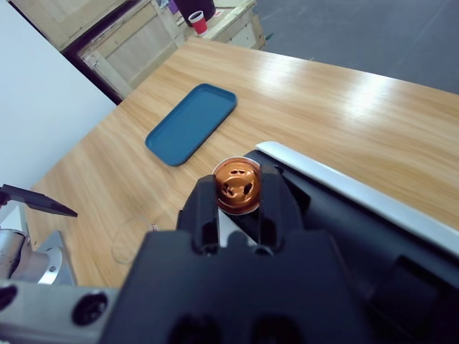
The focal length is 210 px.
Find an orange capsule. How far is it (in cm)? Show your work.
Location: (238, 184)
Edges: (237, 157), (237, 214)
Apparent span = 214 - 157 = 57 px
Physical span: about 3.1 cm
Depth = focal length * physical span / apparent span = 210 * 3.1 / 57 = 11.4 cm
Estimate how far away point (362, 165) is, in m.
0.34
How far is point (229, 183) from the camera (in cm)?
11.3
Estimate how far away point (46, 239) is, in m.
0.50
